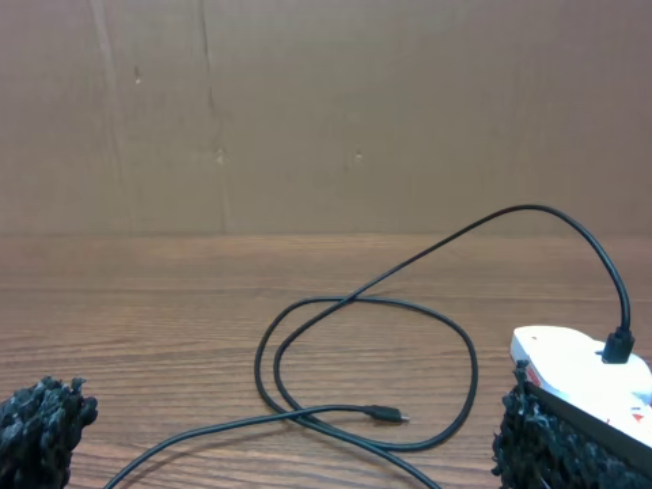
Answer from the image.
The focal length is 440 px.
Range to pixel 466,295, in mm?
483
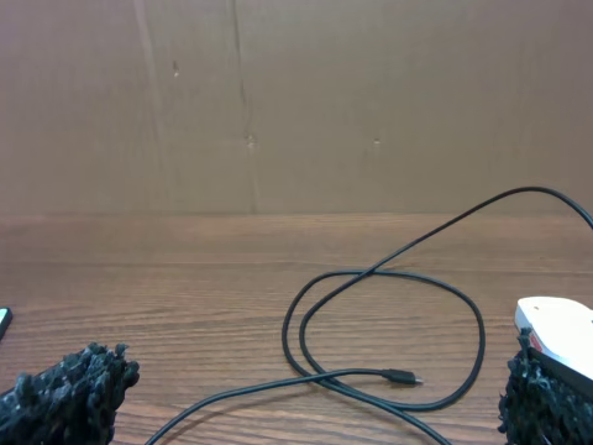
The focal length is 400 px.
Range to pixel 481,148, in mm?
561
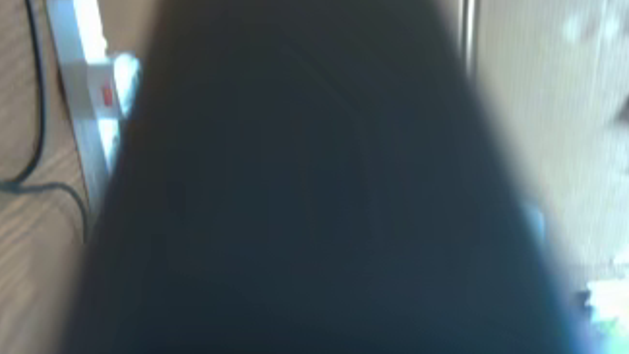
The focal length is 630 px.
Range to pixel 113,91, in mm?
512
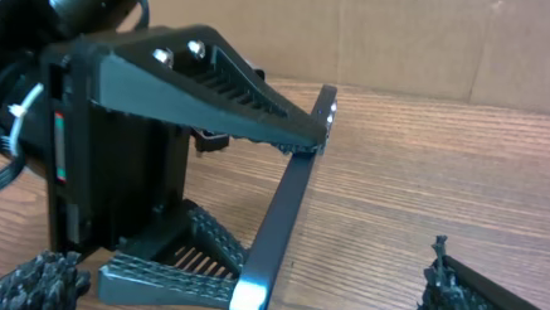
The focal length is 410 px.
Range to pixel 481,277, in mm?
82
